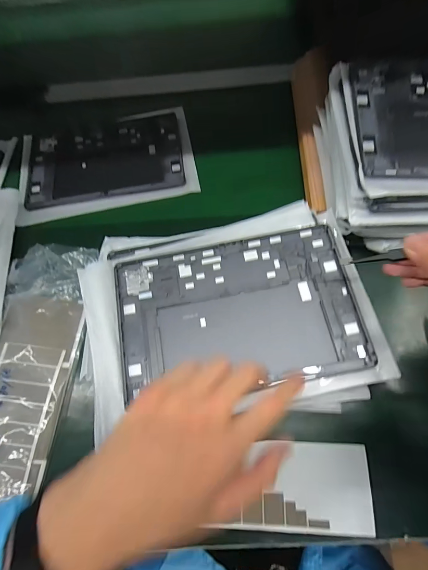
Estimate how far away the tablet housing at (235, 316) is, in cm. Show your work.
Edge pixels: (121, 348), (355, 301)
True size: about 26.3 cm
Apparent size = sqrt((355 - 121)^2 + (348 - 301)^2) = 239 px
Focal length: about 310 px
Distance from the camera = focal length * true size / apparent size = 310 * 26.3 / 239 = 34.1 cm
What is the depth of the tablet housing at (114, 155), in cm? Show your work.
Edge pixels: (28, 172), (182, 148)
True size: about 25.9 cm
Apparent size = sqrt((182 - 28)^2 + (172 - 148)^2) = 156 px
Distance from the camera = focal length * true size / apparent size = 310 * 25.9 / 156 = 51.5 cm
